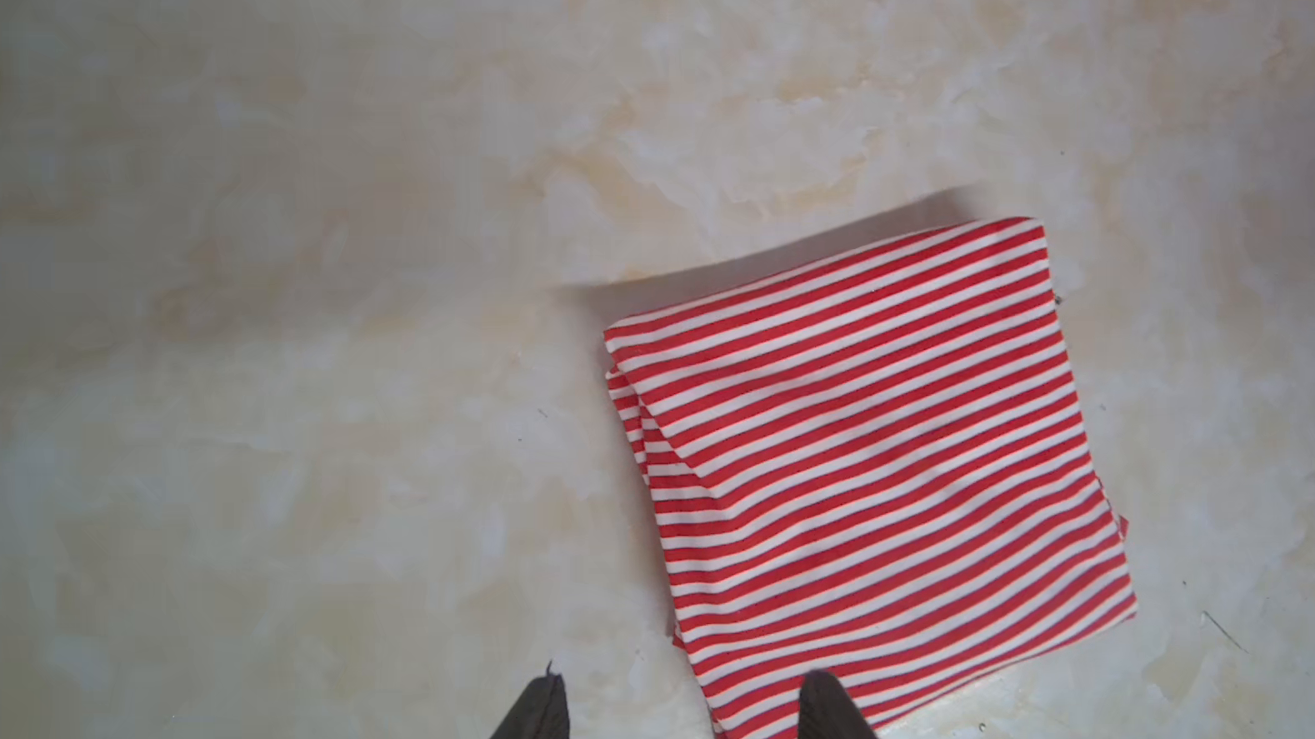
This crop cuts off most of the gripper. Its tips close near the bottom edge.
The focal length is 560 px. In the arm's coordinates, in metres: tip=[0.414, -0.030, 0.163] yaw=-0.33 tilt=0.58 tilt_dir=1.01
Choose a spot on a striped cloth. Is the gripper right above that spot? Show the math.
Striped cloth: at (893, 528)
Where the gripper would land: (613, 558)
Gap right in the image ≈ 0.124 m
Gap up in the image ≈ 0.013 m
Image right, in the arm's axes = (cos(yaw), sin(yaw)) = (cos(-0.33), sin(-0.33)) = (0.946, -0.324)
Image up, in the arm's axes = (-sin(yaw), cos(yaw)) = (0.324, 0.946)
Move = gap right × image right + gap up × image up = 0.124 × (0.946, -0.324) + 0.013 × (0.324, 0.946) = (0.122, -0.028) m
New position = tip + move = (0.414, -0.030) + (0.122, -0.028) = (0.536, -0.058) m
Length of the move = √(0.122² + (-0.028)²) = 0.125 m
Lined up (within 0.02 m)? 0.125 ≥ 0.02, so no
